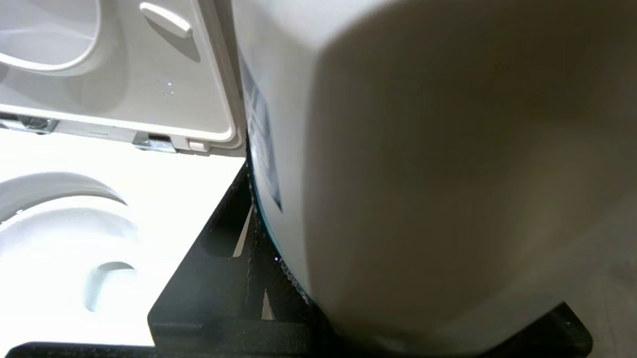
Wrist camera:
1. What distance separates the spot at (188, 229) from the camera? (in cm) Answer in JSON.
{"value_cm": 41.4}
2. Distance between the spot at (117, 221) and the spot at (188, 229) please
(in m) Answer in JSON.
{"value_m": 0.171}
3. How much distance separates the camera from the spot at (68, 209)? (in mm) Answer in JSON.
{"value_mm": 503}
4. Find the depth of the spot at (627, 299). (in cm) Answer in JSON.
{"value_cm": 76.2}
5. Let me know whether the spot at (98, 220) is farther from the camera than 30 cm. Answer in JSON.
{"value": true}
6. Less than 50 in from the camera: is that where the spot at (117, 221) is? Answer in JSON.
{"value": true}
